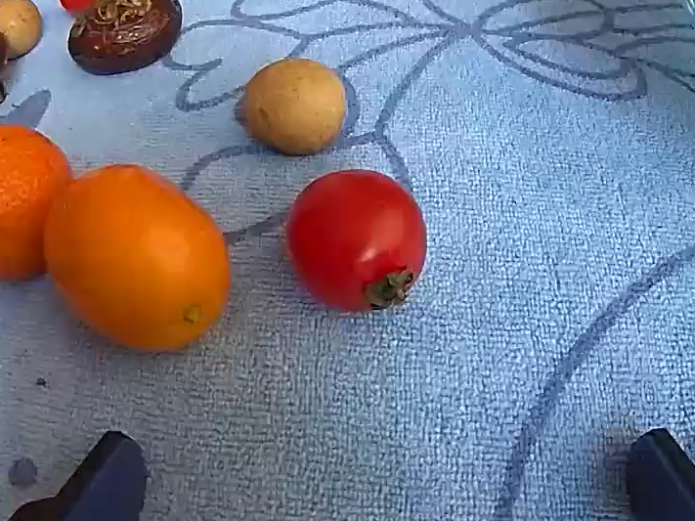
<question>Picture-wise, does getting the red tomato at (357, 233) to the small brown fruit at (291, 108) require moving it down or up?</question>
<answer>Up</answer>
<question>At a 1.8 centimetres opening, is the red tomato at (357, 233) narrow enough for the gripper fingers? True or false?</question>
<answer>False</answer>
